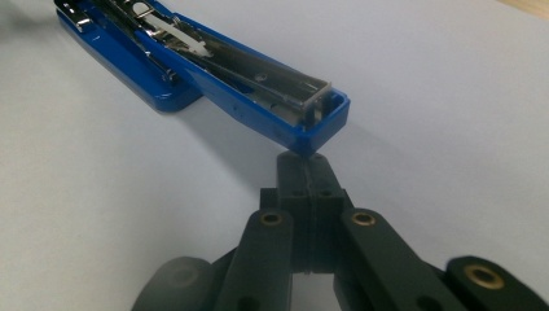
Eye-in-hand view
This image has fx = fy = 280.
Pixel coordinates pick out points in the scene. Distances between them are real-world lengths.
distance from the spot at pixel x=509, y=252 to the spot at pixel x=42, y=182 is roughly twenty-one centimetres
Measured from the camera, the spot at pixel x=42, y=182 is thirteen centimetres away.
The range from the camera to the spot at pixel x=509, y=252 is eleven centimetres.
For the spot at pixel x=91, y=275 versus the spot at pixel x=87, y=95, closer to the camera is the spot at pixel x=91, y=275.
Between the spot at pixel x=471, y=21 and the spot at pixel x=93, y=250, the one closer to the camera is the spot at pixel x=93, y=250.
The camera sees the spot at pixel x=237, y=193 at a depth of thirteen centimetres.
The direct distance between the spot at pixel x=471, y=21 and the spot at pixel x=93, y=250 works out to twenty-seven centimetres.
